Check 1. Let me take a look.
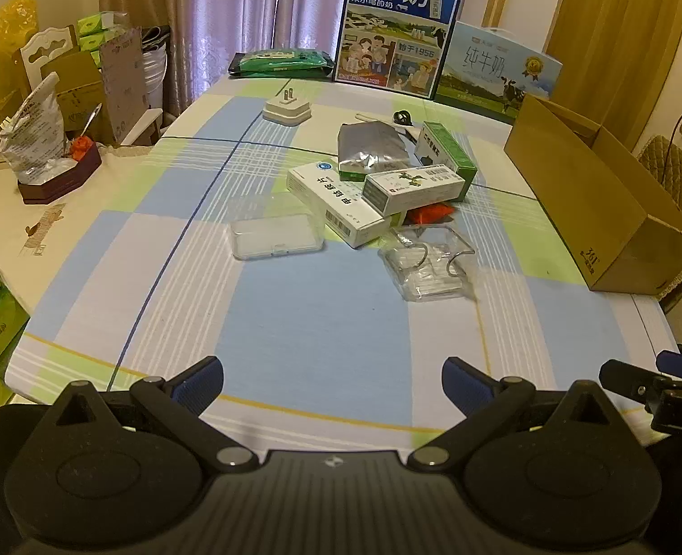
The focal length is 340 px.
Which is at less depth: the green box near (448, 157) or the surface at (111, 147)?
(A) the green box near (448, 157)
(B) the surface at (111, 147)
A
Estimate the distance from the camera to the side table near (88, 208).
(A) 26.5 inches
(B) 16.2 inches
A
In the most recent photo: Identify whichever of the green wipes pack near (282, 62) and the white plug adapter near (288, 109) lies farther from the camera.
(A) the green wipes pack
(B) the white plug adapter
A
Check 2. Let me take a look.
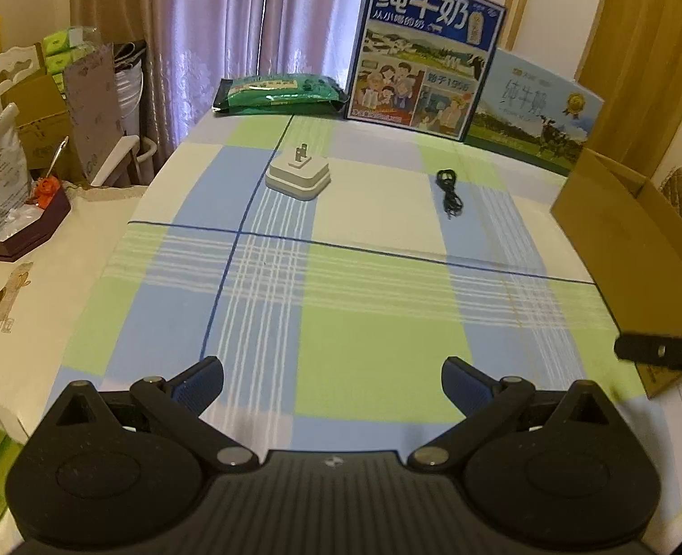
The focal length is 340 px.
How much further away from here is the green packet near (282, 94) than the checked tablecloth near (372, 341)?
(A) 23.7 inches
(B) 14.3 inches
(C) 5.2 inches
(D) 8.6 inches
D
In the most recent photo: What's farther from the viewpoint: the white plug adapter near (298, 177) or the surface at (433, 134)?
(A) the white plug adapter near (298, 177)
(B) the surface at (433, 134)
B
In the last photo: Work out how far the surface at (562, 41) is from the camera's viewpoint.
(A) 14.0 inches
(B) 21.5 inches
B
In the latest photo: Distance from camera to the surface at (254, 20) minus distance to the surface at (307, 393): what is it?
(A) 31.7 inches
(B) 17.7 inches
A
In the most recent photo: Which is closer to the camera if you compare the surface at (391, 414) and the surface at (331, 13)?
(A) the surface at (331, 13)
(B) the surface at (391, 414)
B
